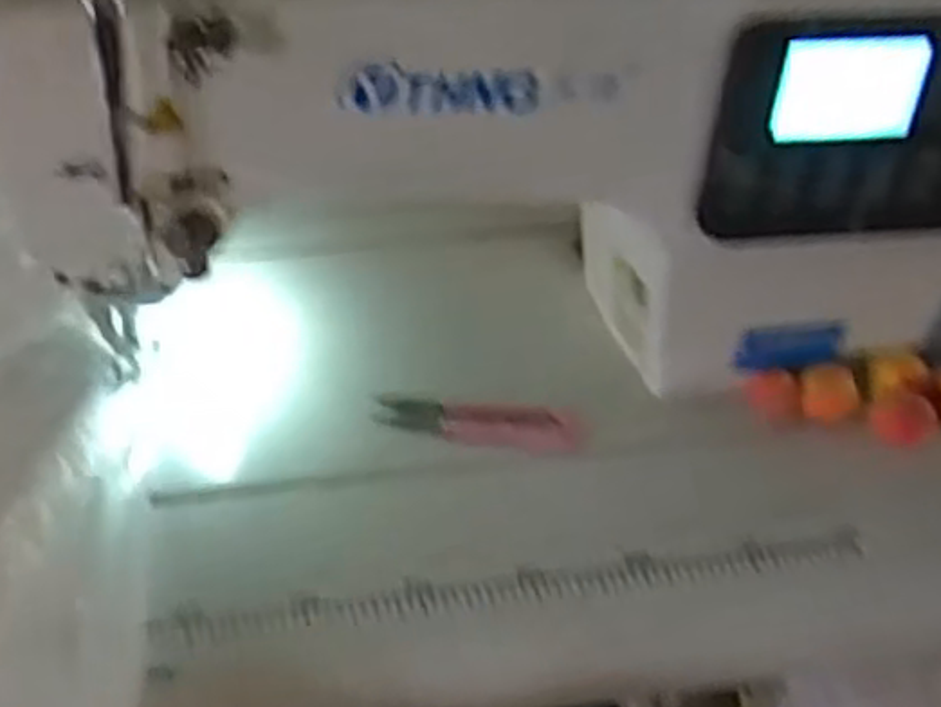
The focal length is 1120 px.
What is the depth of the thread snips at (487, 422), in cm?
57.0
